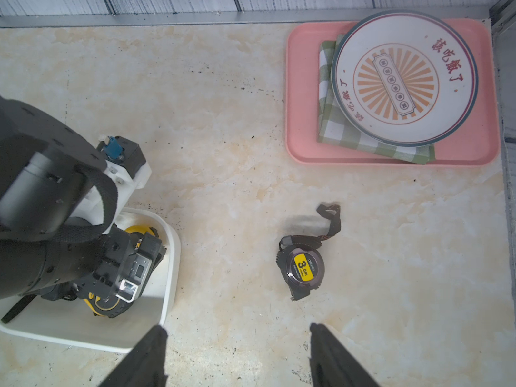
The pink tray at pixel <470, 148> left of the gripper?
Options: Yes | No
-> No
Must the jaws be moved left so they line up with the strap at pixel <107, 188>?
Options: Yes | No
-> Yes
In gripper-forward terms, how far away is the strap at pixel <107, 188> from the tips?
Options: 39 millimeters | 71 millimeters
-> 71 millimeters
